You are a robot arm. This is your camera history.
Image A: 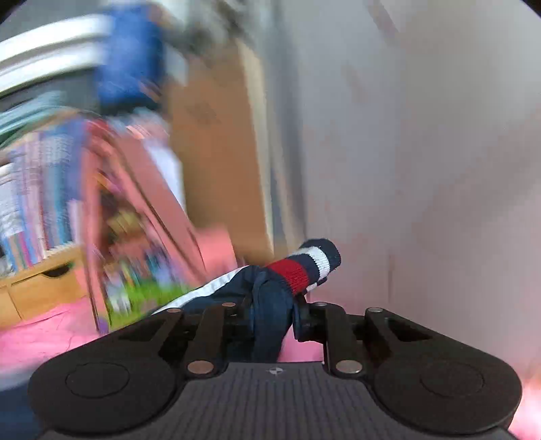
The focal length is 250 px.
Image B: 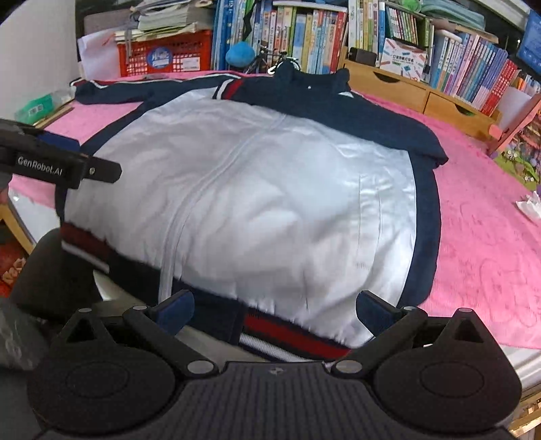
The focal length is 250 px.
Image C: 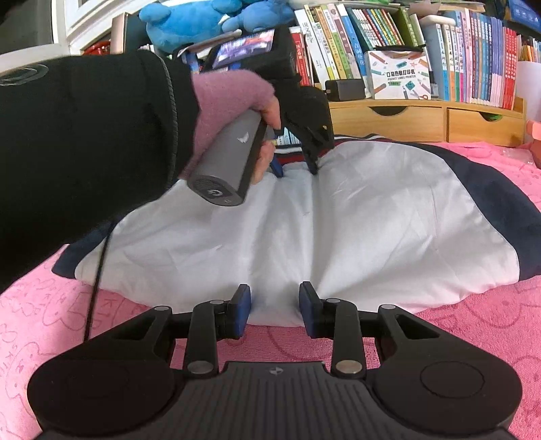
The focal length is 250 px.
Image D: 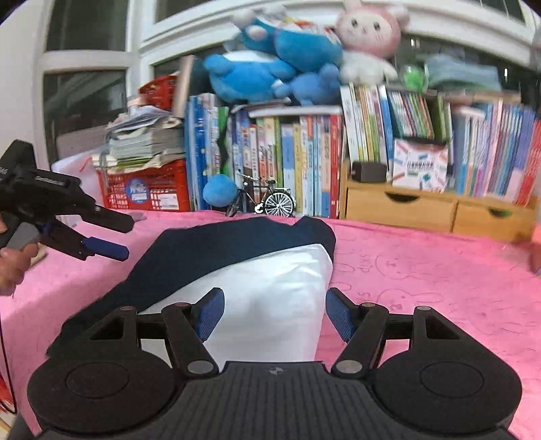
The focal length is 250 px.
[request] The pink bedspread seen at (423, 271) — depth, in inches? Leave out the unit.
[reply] 13.9
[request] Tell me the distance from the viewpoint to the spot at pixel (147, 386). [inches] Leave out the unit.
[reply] 1.8
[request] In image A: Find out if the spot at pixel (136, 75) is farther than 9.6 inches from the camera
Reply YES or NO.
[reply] YES
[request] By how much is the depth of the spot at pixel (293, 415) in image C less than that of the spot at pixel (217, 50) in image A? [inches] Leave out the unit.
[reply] 9.6
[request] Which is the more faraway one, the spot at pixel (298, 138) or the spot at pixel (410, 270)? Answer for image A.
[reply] spot at pixel (298, 138)
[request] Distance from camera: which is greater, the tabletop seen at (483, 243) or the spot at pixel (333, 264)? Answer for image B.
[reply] tabletop seen at (483, 243)
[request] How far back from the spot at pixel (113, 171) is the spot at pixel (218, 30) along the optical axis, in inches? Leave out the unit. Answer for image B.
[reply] 14.0
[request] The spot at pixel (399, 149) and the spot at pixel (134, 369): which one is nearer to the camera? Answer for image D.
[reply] spot at pixel (134, 369)
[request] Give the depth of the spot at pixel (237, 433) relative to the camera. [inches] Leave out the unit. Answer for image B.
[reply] 1.4
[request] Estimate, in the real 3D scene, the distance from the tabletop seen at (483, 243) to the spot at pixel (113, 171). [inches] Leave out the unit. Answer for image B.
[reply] 15.1
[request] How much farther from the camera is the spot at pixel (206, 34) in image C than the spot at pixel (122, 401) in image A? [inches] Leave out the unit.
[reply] 12.8
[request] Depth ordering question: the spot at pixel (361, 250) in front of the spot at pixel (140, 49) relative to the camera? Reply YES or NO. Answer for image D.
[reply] YES
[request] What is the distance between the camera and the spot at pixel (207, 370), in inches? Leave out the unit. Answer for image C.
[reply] 2.2
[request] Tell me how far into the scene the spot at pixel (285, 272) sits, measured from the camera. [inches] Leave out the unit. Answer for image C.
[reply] 7.1
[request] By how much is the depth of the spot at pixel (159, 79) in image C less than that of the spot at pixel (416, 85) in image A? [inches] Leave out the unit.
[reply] 2.6
